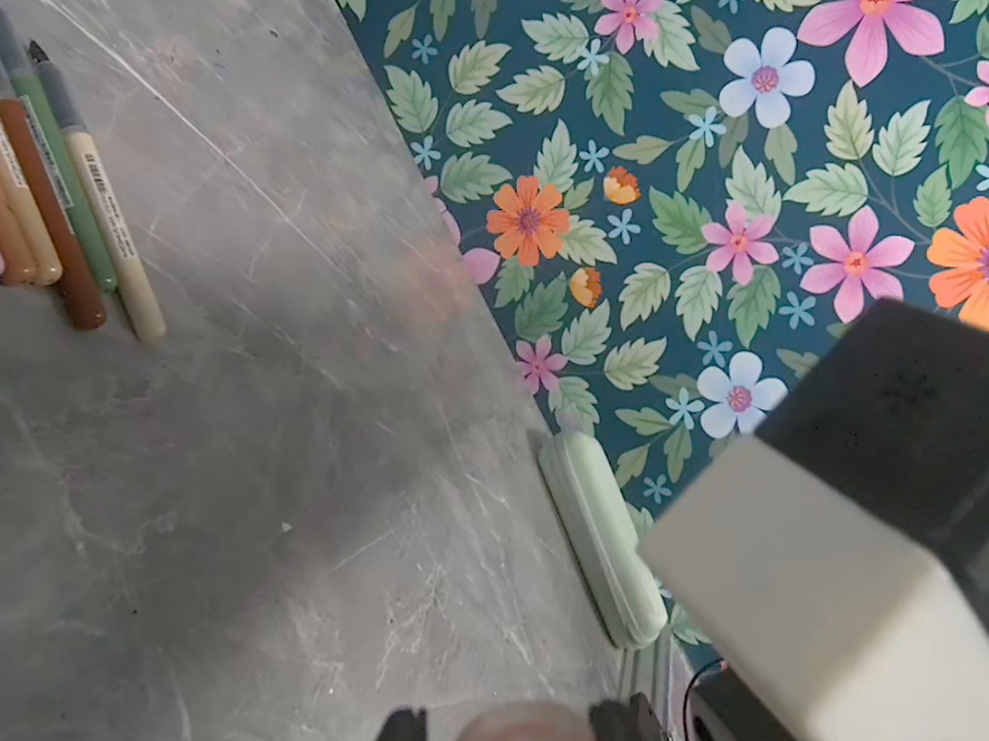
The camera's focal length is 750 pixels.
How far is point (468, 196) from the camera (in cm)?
80.9
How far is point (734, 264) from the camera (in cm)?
75.6
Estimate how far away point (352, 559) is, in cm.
33.5
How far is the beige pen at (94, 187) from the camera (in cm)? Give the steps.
Physical span ≈ 12.2 cm
Opposite edges: (39, 45), (154, 340)
Span in the image = √((154 - 39)² + (340 - 45)²) = 317 px
Depth = focal length · physical span / span in the image = 750 · 12.2 / 317 = 28.9 cm
